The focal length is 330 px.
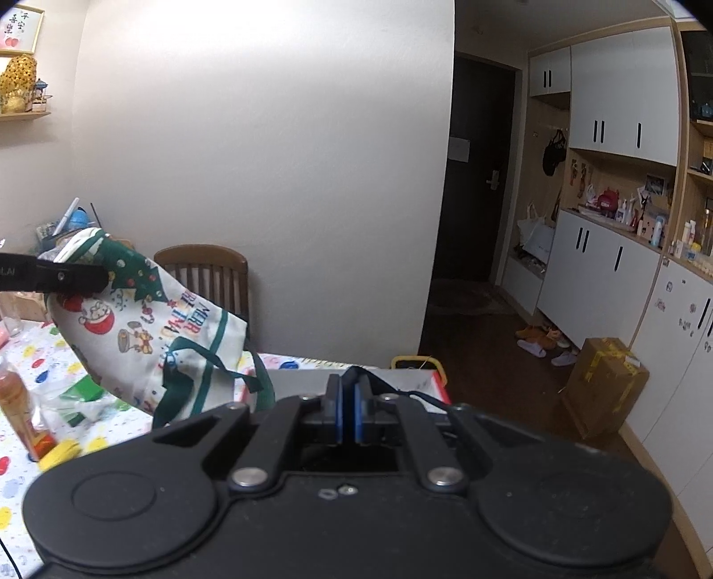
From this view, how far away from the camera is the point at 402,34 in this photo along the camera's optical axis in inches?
36.27

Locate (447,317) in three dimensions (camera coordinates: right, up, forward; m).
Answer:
(0.759, -0.107, 2.474)

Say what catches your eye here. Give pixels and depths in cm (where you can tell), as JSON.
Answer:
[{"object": "dark green strap", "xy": [265, 381]}, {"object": "wooden chair", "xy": [205, 272], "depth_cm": 128.9}, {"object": "thin dark strap", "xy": [379, 383]}, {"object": "balloon-patterned tablecloth", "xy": [27, 365]}, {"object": "Christmas-print cloth bag", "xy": [147, 330], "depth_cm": 20.1}]

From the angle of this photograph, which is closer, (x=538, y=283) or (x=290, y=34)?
(x=290, y=34)

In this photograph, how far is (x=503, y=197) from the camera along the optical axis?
2733 millimetres

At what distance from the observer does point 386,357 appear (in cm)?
152.3

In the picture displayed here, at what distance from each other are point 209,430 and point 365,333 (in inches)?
54.66

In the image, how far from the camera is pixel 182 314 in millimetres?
231

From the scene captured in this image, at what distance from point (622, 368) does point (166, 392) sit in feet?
5.81

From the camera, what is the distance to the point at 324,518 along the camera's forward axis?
45mm

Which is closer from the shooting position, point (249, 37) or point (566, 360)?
point (249, 37)

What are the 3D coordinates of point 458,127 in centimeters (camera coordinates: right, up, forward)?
(94.9, 153.0, 247.1)

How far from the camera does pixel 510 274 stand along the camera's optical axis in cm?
277.5

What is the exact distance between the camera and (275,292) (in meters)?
1.36

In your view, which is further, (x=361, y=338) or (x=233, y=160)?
(x=361, y=338)

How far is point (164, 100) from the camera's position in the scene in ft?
3.19

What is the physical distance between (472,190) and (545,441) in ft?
10.02

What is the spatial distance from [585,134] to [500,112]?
1029 mm
